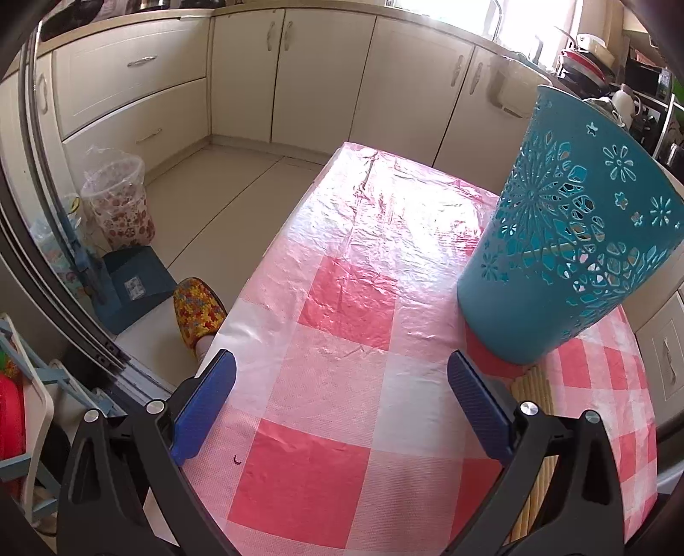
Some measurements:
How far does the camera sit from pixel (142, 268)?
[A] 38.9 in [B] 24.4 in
[B] 24.4 in
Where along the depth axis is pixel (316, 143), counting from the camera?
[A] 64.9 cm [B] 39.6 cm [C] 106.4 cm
[C] 106.4 cm
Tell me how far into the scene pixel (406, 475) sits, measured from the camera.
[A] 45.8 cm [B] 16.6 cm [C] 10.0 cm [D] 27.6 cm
[C] 10.0 cm
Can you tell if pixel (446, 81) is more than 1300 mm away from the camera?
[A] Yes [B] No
[B] No
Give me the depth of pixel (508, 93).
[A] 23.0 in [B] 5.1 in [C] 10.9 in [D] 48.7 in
[A] 23.0 in
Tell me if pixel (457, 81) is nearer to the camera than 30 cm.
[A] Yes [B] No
[B] No
